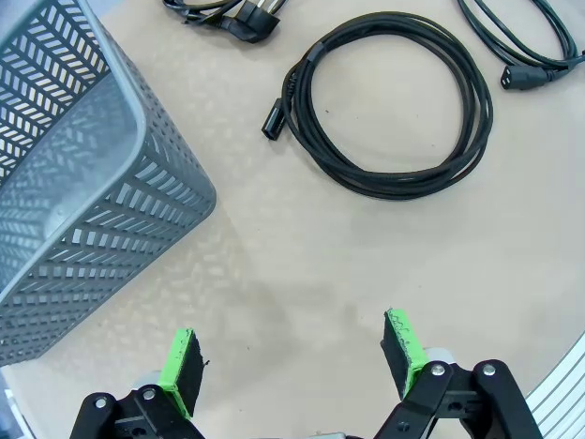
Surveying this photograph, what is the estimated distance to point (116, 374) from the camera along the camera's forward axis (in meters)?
0.248

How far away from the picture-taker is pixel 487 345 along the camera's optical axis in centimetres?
21.7

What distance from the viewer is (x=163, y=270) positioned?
256 mm

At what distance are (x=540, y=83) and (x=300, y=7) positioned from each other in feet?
0.775

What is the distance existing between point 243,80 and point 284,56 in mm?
42

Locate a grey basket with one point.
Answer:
(75,208)

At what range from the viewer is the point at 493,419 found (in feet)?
0.233

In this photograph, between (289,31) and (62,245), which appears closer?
(62,245)

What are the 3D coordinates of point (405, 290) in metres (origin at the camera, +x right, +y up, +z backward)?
(0.082, -0.051, -0.233)

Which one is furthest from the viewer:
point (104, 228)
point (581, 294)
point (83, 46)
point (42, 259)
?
point (83, 46)

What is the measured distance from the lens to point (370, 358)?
228 millimetres

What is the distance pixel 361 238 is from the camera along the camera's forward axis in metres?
0.242

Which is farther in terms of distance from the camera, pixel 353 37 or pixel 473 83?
pixel 353 37

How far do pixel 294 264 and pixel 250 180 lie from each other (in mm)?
73

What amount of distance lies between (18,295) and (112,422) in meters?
0.121

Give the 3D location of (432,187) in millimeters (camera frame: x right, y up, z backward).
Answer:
(101, 24, -229)

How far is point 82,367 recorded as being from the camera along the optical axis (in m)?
0.253

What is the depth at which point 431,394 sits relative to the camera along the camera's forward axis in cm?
8.0
